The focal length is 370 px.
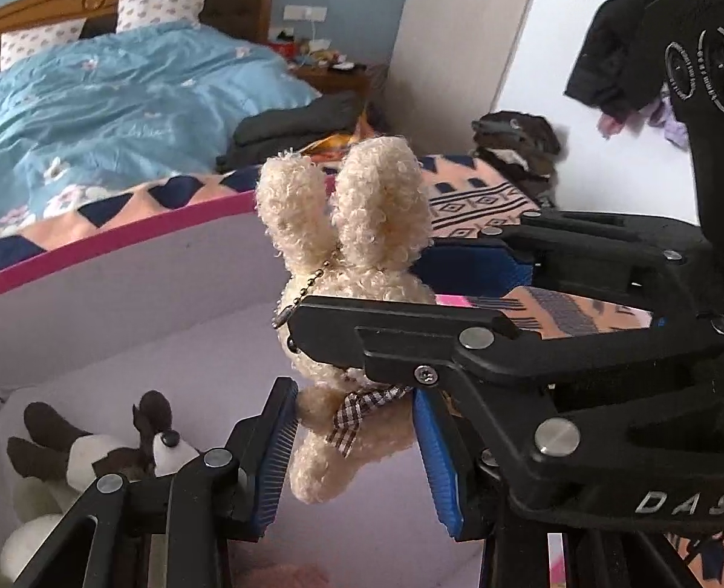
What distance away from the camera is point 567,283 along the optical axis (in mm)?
106

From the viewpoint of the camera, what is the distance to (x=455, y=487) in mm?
66

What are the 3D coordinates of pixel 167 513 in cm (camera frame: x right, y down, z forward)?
(-4.0, 4.6, 6.0)

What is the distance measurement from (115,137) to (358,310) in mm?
749

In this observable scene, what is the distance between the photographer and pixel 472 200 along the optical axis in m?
0.446

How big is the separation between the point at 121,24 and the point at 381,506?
5.922ft

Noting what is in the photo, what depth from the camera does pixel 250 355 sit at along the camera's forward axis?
246mm

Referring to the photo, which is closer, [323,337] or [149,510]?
[149,510]

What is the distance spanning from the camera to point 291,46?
5.308ft

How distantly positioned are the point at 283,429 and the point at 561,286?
0.095 metres

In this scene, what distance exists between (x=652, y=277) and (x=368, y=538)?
19.3cm

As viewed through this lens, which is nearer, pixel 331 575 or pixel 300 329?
pixel 300 329

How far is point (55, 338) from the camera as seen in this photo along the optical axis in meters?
0.172

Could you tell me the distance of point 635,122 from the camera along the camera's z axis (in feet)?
3.284

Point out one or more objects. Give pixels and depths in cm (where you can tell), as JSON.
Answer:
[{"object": "pink-rimmed white box", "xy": [71, 254], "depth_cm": 14.8}, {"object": "white plush", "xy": [34, 532]}, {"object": "nightstand", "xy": [337, 76], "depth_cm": 159.0}, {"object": "cream plush rabbit", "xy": [349, 254], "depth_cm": 9.7}, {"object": "brown-and-white plush dog", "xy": [113, 451], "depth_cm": 13.7}]

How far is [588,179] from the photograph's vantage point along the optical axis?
1.274 m

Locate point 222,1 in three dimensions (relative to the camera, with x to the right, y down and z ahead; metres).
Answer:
(-0.636, -1.351, 1.229)

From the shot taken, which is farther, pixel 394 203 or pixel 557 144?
pixel 557 144
